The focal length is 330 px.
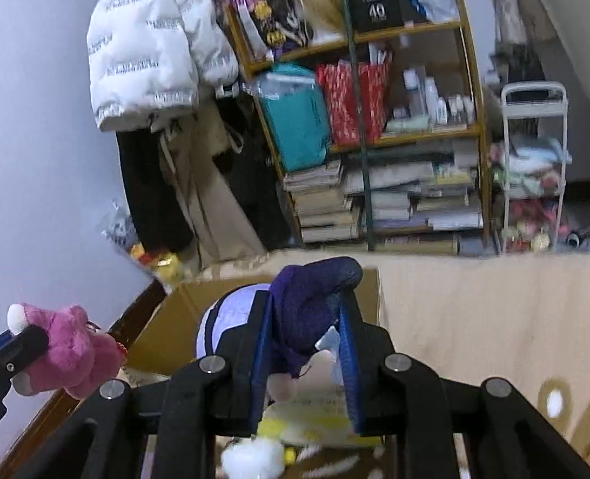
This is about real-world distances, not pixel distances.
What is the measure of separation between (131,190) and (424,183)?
0.960 meters

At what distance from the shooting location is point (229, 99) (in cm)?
113.6

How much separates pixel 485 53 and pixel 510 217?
577 millimetres

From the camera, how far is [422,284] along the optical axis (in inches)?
17.31

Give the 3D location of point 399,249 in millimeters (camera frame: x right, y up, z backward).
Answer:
(367, -39, -1134)

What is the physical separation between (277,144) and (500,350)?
0.895 metres

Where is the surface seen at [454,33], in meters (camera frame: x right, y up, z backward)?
(0.543, 0.695, -0.882)

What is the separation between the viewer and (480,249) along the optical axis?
1047 mm

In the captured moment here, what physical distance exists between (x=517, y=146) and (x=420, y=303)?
0.704 meters

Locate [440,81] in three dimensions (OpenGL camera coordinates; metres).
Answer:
(0.504, 0.541, -0.985)

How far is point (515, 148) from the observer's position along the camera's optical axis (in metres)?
0.777

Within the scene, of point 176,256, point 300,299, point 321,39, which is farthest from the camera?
point 176,256

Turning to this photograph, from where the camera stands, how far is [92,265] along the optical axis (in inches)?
42.70

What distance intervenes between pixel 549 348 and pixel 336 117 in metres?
0.864

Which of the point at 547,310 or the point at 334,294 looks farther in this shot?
the point at 547,310

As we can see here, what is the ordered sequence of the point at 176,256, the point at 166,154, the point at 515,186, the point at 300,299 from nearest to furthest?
the point at 300,299, the point at 515,186, the point at 166,154, the point at 176,256

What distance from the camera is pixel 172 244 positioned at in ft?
3.611

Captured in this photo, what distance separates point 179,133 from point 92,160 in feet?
1.318

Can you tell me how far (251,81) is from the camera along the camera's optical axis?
930 millimetres

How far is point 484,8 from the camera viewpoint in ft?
2.639

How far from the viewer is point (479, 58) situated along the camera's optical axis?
0.899 meters

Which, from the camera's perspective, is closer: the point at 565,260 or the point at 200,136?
the point at 565,260

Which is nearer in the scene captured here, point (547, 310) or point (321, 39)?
point (547, 310)
